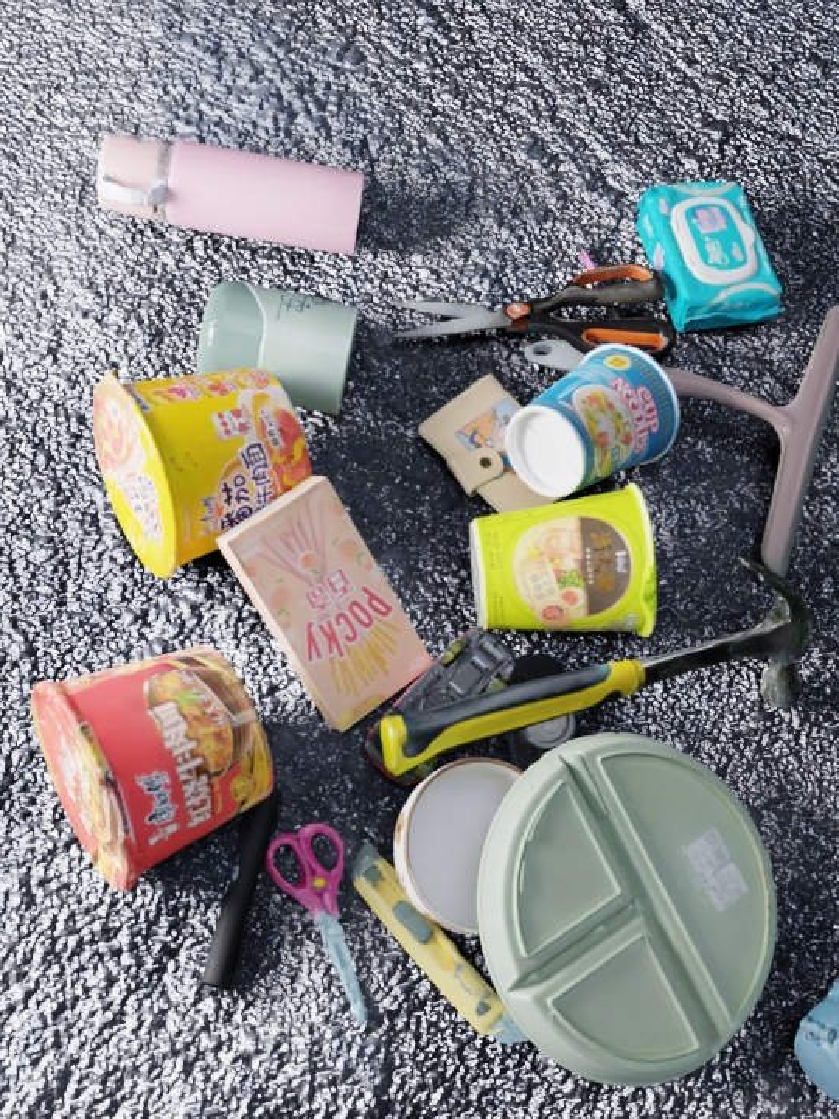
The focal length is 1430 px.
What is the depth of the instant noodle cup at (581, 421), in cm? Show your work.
Opposite edges: (508, 462), (671, 382)
Physical size parallel to the image plane ≈ 13.4 cm
Size in pixels = √((671 - 508)² + (462 - 382)²) = 182 px
Distance from the camera = focal length × physical size / size in pixels = 1430 × 13.4 / 182 = 105.3 cm
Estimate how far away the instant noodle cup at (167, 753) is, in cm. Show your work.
Opposite edges: (42, 681), (133, 887)
Physical size parallel to the image plane ≈ 14.1 cm
Size in pixels = √((133 - 42)² + (887 - 681)²) = 225 px
Distance from the camera = focal length × physical size / size in pixels = 1430 × 14.1 / 225 = 89.6 cm
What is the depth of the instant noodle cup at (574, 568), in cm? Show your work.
Opposite edges: (470, 559), (655, 559)
Physical size parallel to the image plane ≈ 13.3 cm
Size in pixels = 655 - 470 = 185 px
Distance from the camera = focal length × physical size / size in pixels = 1430 × 13.3 / 185 = 102.8 cm
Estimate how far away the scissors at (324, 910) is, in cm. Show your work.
Opposite edges: (266, 849), (368, 1021)
Physical size parallel to the image plane ≈ 13.0 cm
Size in pixels = √((368 - 266)² + (1021 - 849)²) = 200 px
Distance from the camera = focal length × physical size / size in pixels = 1430 × 13.0 / 200 = 93.0 cm
